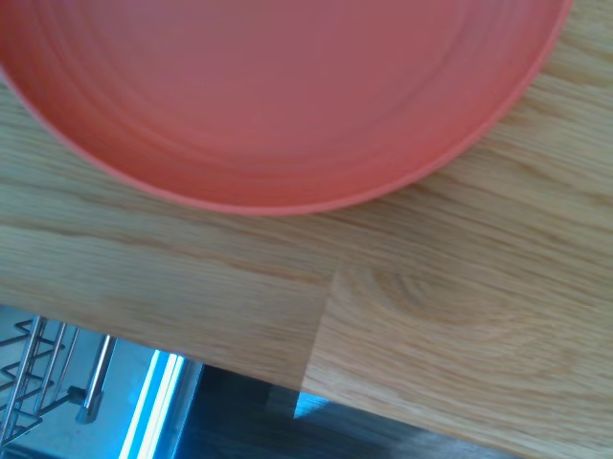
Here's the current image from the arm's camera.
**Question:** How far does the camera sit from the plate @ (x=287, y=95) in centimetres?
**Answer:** 22.0 cm

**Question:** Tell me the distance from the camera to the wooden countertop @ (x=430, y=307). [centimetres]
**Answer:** 22.3 cm

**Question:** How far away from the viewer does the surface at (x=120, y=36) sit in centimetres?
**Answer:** 21.8 cm

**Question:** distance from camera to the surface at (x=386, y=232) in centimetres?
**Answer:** 22.4 cm

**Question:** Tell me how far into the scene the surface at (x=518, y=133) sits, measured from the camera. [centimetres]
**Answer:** 22.3 cm

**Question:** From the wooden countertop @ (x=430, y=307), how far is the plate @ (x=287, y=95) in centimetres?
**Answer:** 9.9 cm

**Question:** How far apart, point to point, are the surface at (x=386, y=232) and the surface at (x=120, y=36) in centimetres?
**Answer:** 12.5 cm

